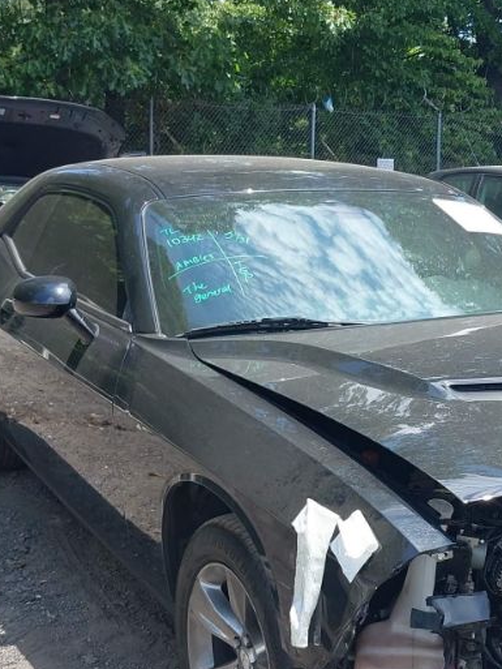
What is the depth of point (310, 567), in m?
2.63
